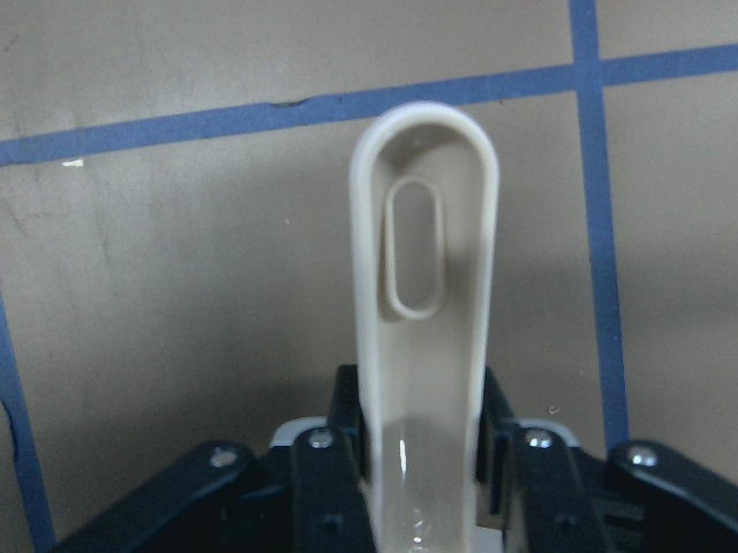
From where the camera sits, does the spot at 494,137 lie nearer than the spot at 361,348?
no
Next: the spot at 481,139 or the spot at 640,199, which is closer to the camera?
spot at 481,139
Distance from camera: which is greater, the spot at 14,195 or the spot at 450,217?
spot at 14,195
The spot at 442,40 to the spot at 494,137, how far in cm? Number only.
4.1
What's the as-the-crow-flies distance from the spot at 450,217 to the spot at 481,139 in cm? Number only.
2.2
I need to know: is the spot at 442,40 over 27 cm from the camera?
no
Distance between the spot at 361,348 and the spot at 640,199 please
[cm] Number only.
13.6
